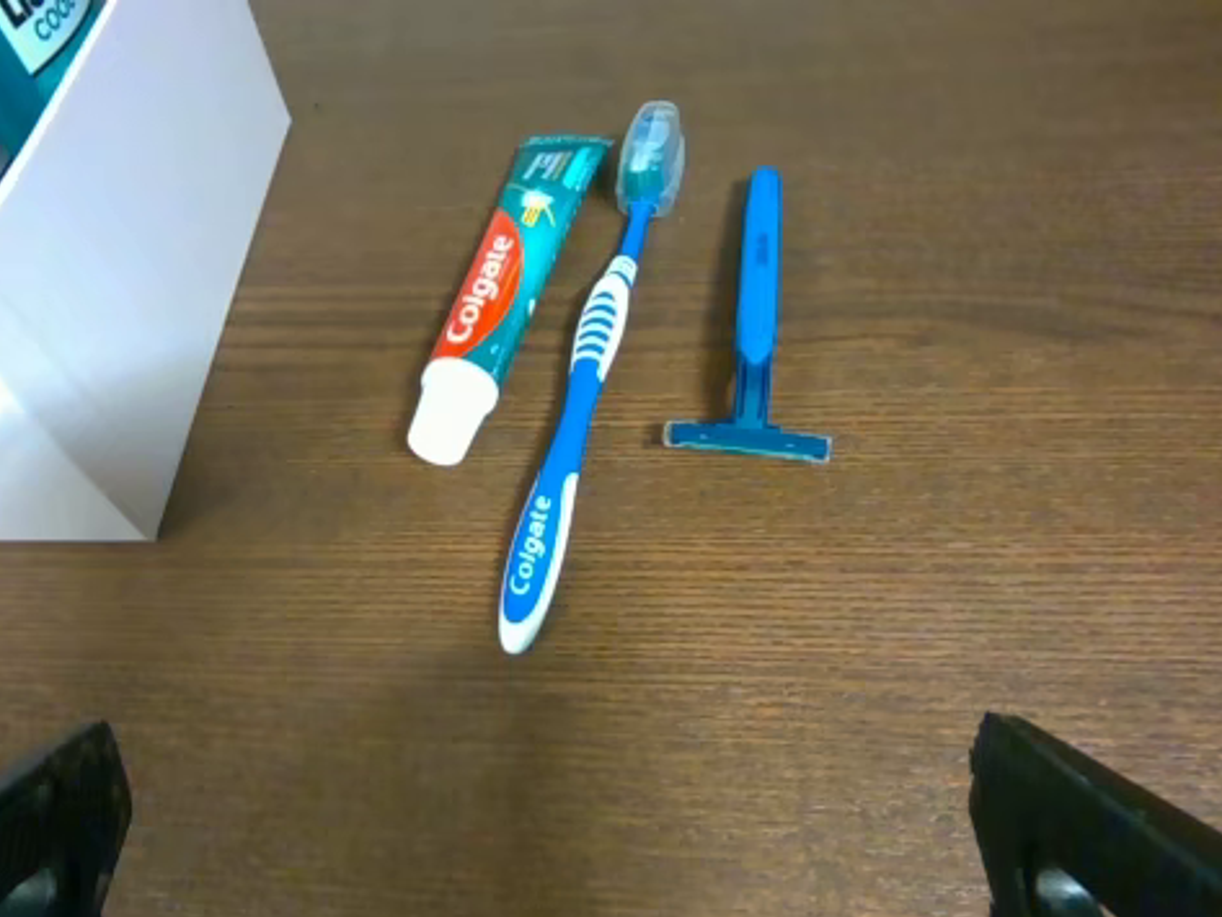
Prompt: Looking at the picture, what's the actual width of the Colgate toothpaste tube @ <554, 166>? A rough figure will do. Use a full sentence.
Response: The Colgate toothpaste tube @ <554, 166> is approximately 2 cm in width.

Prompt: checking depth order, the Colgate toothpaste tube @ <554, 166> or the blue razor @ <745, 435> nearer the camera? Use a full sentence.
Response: When the Colgate toothpaste tube @ <554, 166> and the blue razor @ <745, 435> are compared by distance to the camera, the closer is the blue razor.

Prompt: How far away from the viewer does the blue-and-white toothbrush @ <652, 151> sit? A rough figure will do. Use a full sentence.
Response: The blue-and-white toothbrush @ <652, 151> sits 27 cm from the camera.

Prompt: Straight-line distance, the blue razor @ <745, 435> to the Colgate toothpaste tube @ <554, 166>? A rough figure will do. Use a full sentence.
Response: The distance of the blue razor @ <745, 435> from the Colgate toothpaste tube @ <554, 166> is about 12 cm.

